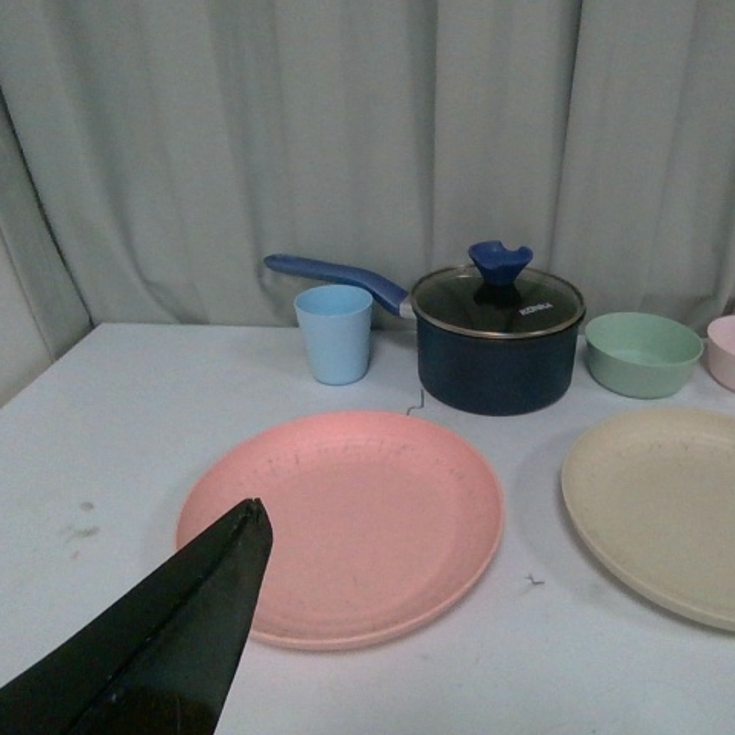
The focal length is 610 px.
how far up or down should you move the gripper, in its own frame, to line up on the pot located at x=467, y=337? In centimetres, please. Down by 17.0 centimetres
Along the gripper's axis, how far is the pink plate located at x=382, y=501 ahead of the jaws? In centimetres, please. 28.3 centimetres
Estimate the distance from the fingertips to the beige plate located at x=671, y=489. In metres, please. 0.426 metres
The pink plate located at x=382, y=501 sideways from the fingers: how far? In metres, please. Left by 0.059 metres
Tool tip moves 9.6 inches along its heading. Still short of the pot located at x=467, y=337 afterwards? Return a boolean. True
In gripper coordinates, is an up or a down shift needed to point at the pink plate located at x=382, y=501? Down
